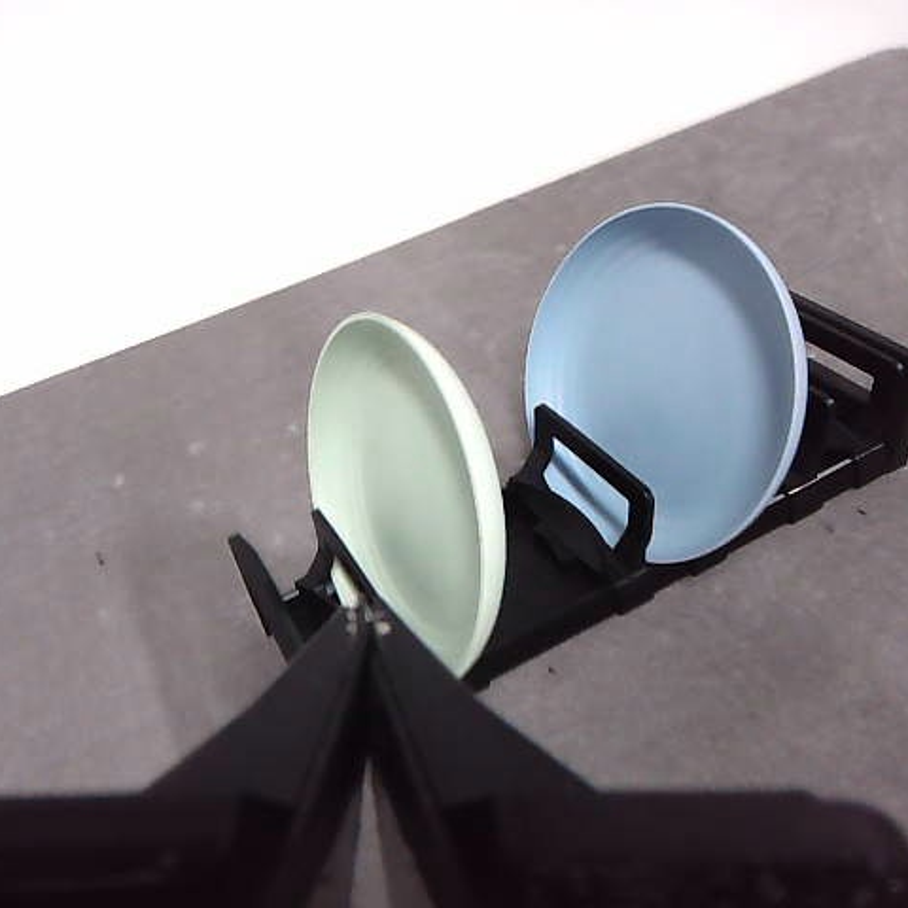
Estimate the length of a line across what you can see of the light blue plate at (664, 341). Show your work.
Physical size ≈ 17.8 cm
Edges: (566, 260), (779, 483)
Size in the image = √((779 - 566)² + (483 - 260)²) = 308 px
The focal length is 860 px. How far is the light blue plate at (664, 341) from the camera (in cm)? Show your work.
Distance from the camera = focal length · physical size / size in the image = 860 · 17.8 / 308 = 49.7 cm
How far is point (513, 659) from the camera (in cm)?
47.5
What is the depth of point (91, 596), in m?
0.59
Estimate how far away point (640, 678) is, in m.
0.46
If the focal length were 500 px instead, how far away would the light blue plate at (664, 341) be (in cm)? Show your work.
Distance from the camera = focal length · physical size / size in the image = 500 · 17.8 / 308 = 28.9 cm
